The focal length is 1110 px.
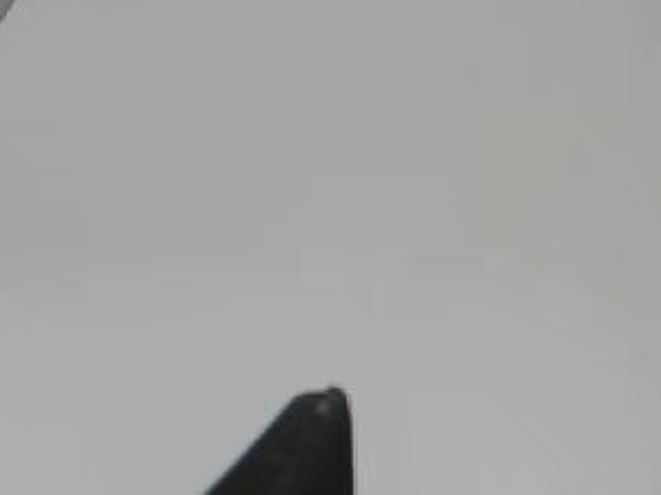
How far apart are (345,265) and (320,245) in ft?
0.049

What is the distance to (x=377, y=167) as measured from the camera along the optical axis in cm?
45.3

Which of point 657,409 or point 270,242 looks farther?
point 270,242

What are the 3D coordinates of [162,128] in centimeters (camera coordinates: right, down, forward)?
(-7.0, -5.1, 48.9)

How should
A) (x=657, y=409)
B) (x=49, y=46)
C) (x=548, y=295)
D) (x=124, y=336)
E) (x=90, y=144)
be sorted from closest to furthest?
(x=657, y=409) → (x=548, y=295) → (x=124, y=336) → (x=90, y=144) → (x=49, y=46)

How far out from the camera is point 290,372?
40.2cm

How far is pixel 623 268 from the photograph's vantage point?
40.0cm

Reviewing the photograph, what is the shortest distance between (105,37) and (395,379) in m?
0.238

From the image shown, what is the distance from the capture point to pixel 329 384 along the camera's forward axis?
1.297 ft

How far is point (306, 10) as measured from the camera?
1.712 feet

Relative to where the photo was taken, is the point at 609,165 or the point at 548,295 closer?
the point at 548,295

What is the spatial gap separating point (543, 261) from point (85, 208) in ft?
0.613

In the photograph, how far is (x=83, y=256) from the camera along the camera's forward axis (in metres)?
0.453

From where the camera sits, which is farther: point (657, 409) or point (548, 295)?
point (548, 295)

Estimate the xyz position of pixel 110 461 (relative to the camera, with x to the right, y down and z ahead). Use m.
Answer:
(-0.072, 0.071, 0.394)

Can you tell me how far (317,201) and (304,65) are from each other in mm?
81

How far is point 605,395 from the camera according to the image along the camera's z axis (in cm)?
37.1

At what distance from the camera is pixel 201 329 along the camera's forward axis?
16.55 inches

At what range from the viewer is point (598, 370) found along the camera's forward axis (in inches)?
14.83

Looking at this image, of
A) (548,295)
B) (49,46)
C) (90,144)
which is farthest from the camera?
(49,46)

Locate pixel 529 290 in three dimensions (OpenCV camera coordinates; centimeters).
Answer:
(7.2, 1.6, 40.2)

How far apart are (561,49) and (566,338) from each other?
149mm

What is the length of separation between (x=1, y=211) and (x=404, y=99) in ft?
0.554
